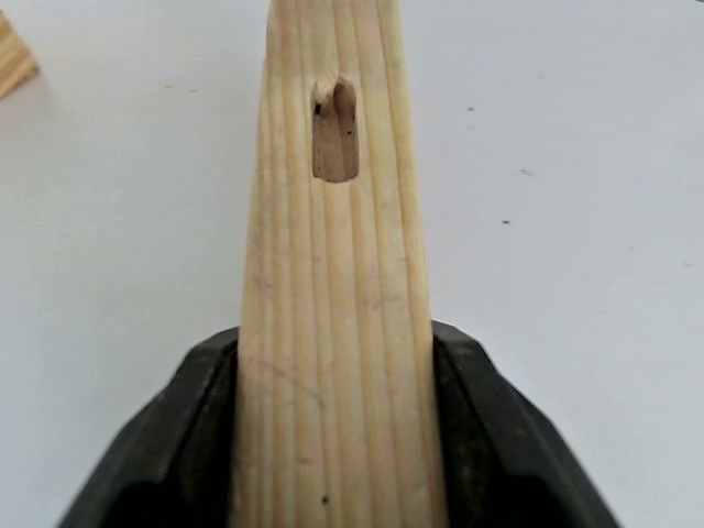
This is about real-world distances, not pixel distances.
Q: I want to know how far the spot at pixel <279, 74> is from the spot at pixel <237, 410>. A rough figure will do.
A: approx. 9 cm
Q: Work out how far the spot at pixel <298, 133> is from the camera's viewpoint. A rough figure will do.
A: approx. 9 cm
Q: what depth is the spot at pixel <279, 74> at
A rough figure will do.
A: approx. 10 cm
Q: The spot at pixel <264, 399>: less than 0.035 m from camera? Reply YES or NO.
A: NO
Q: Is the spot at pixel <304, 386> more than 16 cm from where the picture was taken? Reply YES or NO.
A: NO
